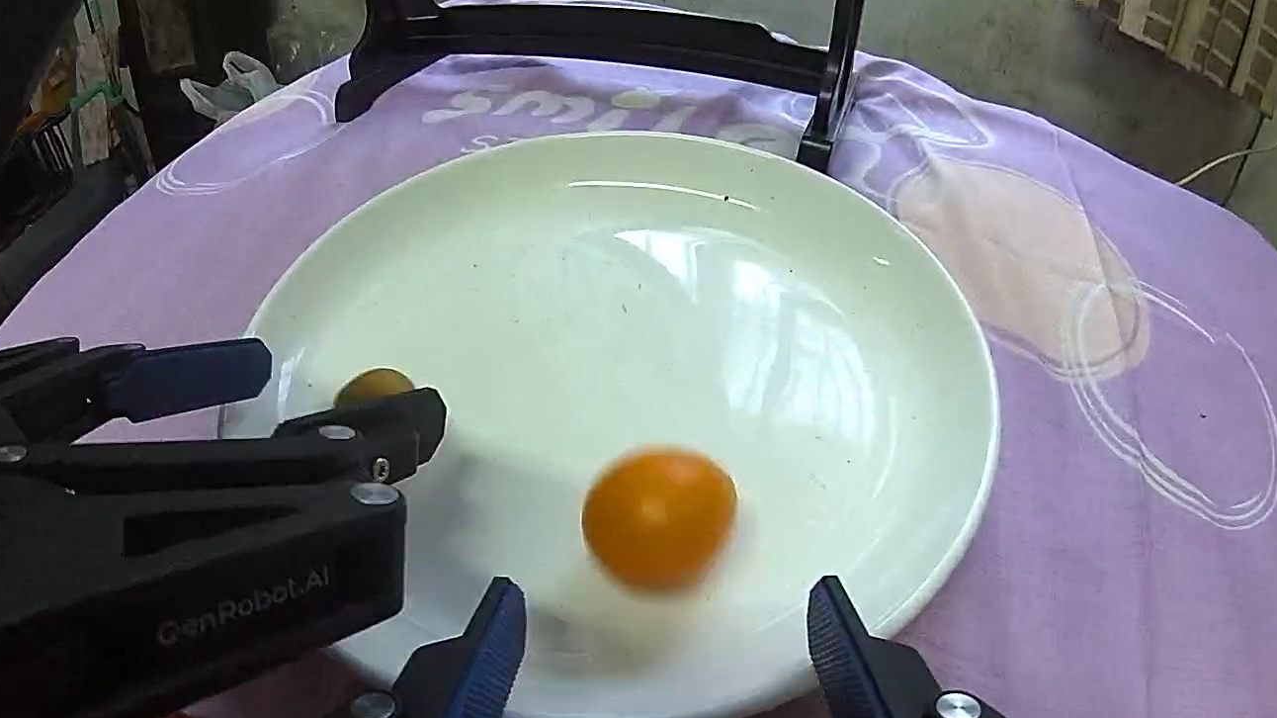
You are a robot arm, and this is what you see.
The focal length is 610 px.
Input: To drag the black stand at x=409, y=32 toward the middle of the image, which side of it do you hold, left or right?
Output: right
Input: If the camera had to face away from the black stand at x=409, y=32, which way would it rotate, left or right?
Output: right
